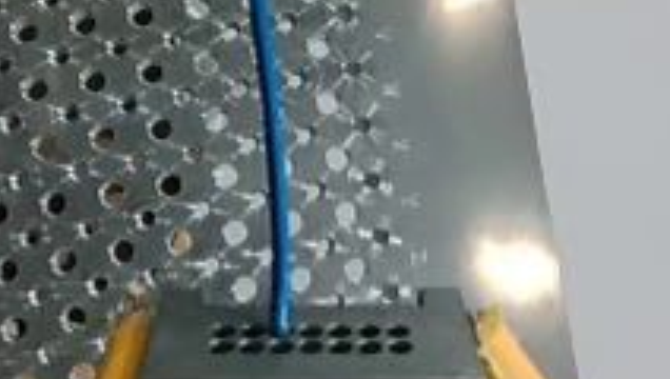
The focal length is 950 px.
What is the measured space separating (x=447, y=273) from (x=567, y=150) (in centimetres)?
6.4

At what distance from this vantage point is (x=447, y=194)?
33.9 cm

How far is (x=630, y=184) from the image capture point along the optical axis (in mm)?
356

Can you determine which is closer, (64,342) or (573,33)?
(64,342)

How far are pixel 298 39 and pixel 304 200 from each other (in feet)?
0.186

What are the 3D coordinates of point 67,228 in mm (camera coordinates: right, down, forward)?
(-92, 14, 323)

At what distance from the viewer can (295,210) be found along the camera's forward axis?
1.091 feet

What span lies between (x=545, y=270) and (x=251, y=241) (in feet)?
0.345

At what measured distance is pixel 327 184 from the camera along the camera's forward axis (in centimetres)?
33.4

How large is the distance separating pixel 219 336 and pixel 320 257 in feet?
0.721

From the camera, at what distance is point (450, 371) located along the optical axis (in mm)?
107

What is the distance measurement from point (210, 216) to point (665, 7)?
18.3cm

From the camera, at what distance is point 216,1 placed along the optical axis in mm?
332

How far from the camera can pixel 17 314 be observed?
0.320 metres

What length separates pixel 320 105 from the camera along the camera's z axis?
0.335 m

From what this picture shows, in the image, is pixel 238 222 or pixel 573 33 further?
pixel 573 33

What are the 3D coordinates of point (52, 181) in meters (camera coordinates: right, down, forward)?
(-0.097, -0.003, 0.323)

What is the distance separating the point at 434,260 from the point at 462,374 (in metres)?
0.232

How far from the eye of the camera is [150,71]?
332 mm

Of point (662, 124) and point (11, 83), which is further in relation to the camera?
point (662, 124)

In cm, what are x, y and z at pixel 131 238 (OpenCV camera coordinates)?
(-7.0, 1.7, 32.5)
